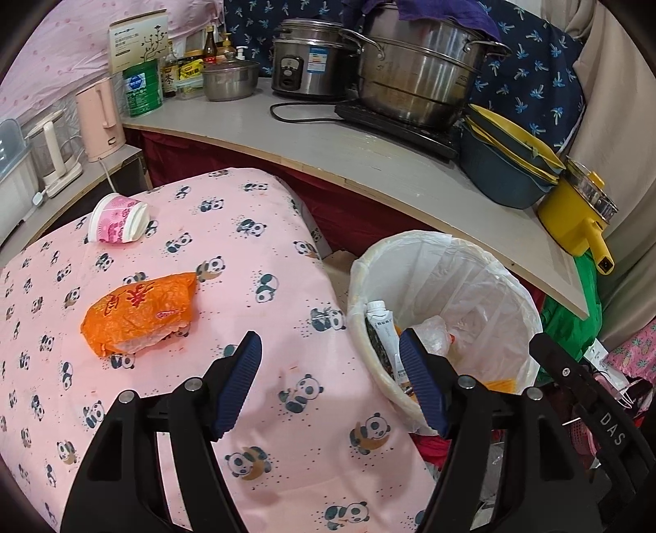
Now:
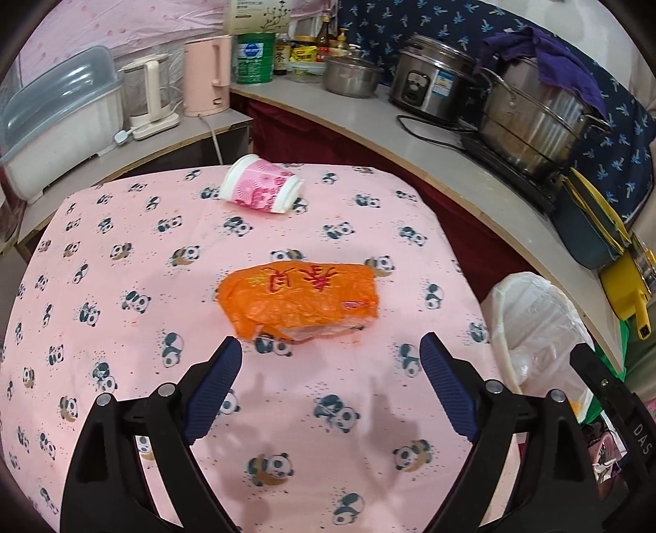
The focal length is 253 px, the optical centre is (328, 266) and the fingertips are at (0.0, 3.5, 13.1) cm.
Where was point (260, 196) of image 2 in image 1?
[113, 231]
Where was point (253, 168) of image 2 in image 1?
[108, 207]
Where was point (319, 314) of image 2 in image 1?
[135, 328]
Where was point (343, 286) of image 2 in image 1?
[157, 298]
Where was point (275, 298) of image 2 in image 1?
[105, 320]
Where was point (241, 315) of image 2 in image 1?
[91, 339]
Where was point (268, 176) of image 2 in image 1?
[117, 211]
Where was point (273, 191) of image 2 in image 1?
[121, 224]
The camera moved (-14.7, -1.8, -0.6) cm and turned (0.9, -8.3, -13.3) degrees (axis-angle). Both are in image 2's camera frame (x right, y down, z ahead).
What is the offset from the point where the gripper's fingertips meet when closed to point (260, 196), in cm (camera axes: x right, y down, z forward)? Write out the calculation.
Same point in image 1: (113, 231)
Lens distortion: too large to triangulate
Depth by eye ≈ 28.3 cm
Right of the camera ≈ -8.0 cm
Down from the camera ≈ -8.3 cm
Offset = (right, down, depth) - fingertips = (-8.0, -8.3, 28.3) - (0.0, 3.5, 13.1) = (-8.0, -11.8, 15.2) cm
If I closed now, would that point be between the fingertips? no
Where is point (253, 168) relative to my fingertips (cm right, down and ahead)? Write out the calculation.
Same point in image 1: (108, 207)
Lens distortion: too large to triangulate
Depth by eye ≈ 29.0 cm
Right of the camera ≈ -9.4 cm
Down from the camera ≈ -12.3 cm
Offset = (right, down, depth) - fingertips = (-9.4, -12.3, 29.0) - (0.0, 3.5, 13.1) = (-9.4, -15.8, 15.9) cm
If I closed now, would that point be between the fingertips? no
